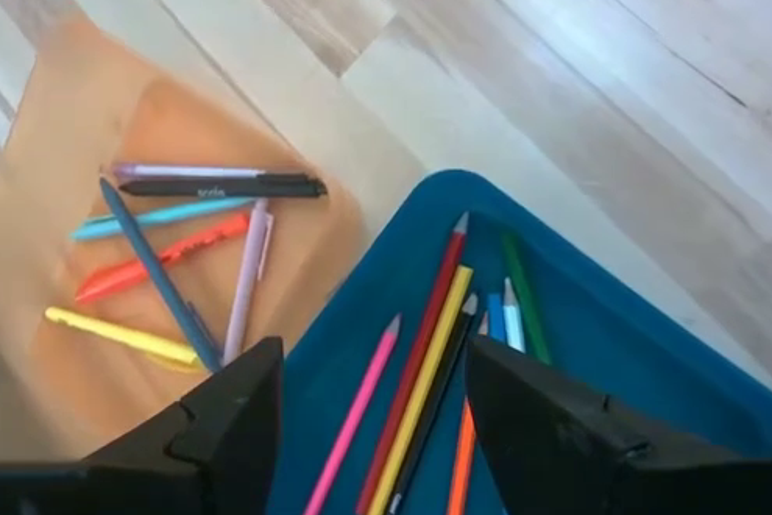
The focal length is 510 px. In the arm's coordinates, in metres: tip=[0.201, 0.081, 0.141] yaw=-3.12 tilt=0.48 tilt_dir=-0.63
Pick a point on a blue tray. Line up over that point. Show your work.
Blue tray: at (621, 347)
Going straight down, the gripper lands at: (462, 284)
Gap right in the picture ≈ 0.070 m
Gap up in the picture ≈ -0.027 m
Picture right, in the arm's axes = (cos(yaw), sin(yaw)) = (cos(-3.12), sin(-3.12)) = (-1.000, -0.022)
Picture up, in the arm's axes = (-sin(yaw), cos(yaw)) = (0.022, -1.000)
Move = gap right × picture right + gap up × picture up = 0.070 × (-1.000, -0.022) + (-0.027) × (0.022, -1.000) = (-0.071, 0.025) m
Target = tip + move = (0.201, 0.081) + (-0.071, 0.025) = (0.130, 0.106) m
Distance to move = √((-0.071)² + 0.025²) = 0.075 m
Lined up to begin with (within 0.02 m)? 0.075 ≥ 0.02, so no
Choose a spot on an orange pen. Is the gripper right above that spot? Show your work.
Orange pen: at (114, 278)
Going straight down, the gripper lands at: (462, 284)
Gap right in the picture ≈ -0.222 m
Gap up in the picture ≈ -0.006 m
Picture right, in the arm's axes = (cos(yaw), sin(yaw)) = (cos(-3.12), sin(-3.12)) = (-1.000, -0.022)
Picture up, in the arm's axes = (-sin(yaw), cos(yaw)) = (0.022, -1.000)
Move = gap right × picture right + gap up × picture up = -0.222 × (-1.000, -0.022) + (-0.006) × (0.022, -1.000) = (0.222, 0.011) m
Target = tip + move = (0.201, 0.081) + (0.222, 0.011) = (0.423, 0.092) m
Distance to move = √(0.222² + 0.011²) = 0.222 m
Lined up (within 0.02 m)? 0.222 ≥ 0.02, so no
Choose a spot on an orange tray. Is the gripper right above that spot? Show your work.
Orange tray: at (38, 389)
Going straight down, the gripper lands at: (462, 284)
Gap right in the picture ≈ -0.298 m
Gap up in the picture ≈ -0.091 m
Picture right, in the arm's axes = (cos(yaw), sin(yaw)) = (cos(-3.12), sin(-3.12)) = (-1.000, -0.022)
Picture up, in the arm's axes = (-sin(yaw), cos(yaw)) = (0.022, -1.000)
Move = gap right × picture right + gap up × picture up = -0.298 × (-1.000, -0.022) + (-0.091) × (0.022, -1.000) = (0.296, 0.098) m
Target = tip + move = (0.201, 0.081) + (0.296, 0.098) = (0.497, 0.179) m
Distance to move = √(0.296² + 0.098²) = 0.312 m
Lined up (within 0.02 m)? 0.312 ≥ 0.02, so no
